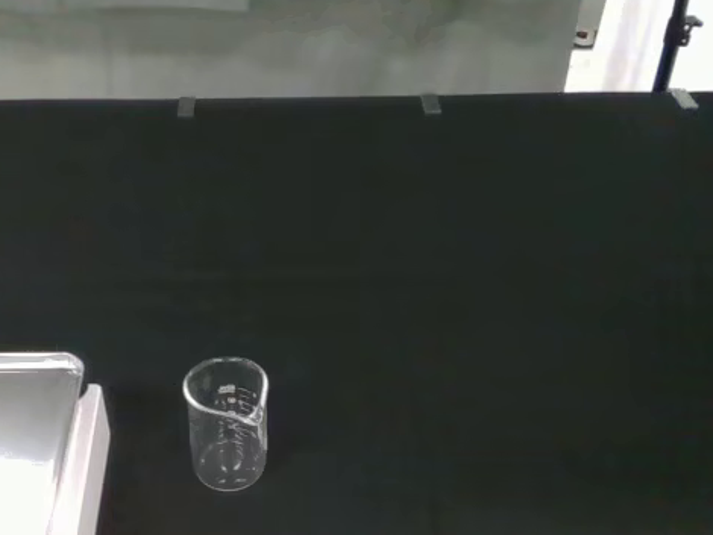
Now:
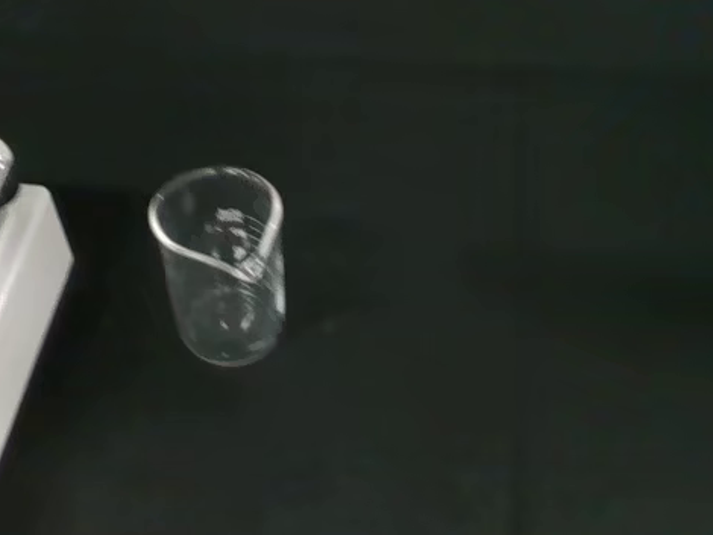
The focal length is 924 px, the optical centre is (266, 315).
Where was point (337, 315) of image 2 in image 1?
[299, 451]
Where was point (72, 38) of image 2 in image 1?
[71, 283]
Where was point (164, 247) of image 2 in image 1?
[194, 409]
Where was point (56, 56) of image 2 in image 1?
[62, 297]
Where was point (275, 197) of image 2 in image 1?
[262, 372]
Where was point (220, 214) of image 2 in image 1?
[221, 389]
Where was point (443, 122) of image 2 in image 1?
[344, 318]
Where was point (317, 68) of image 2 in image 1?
[251, 290]
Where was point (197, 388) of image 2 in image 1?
[215, 509]
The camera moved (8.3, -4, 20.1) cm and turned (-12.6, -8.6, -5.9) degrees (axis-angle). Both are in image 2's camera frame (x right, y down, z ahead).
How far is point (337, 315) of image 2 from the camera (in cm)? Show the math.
In image 1: (299, 451)
Lens distortion: small
Without the rotation = (299, 451) rotated by (12.6, 8.6, 5.9) degrees = (435, 257)
Shift in x = 435 - 337 = 98 px
Pixels from centre = 435 - 266 = 169 px
Depth = (focal length * move right - pixels from centre * move ahead) / shift = (924 * 8.3 - 169 * 20.1) / 98 = (7669.2 - 3396.9) / 98 = 4272.3 / 98 = 43.6 cm
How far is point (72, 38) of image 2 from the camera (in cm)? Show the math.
In image 1: (71, 283)
Lens distortion: small
Without the rotation = (71, 283) rotated by (12.6, 8.6, 5.9) degrees = (224, 64)
Shift in x = 224 - 72 = 152 px
Pixels from centre = 224 - 266 = -42 px
Depth = (focal length * move right - pixels from centre * move ahead) / shift = (924 * 8.3 - (-42) * 20.1) / 152 = (7669.2 - (-844.2)) / 152 = 8513.4 / 152 = 56.0 cm
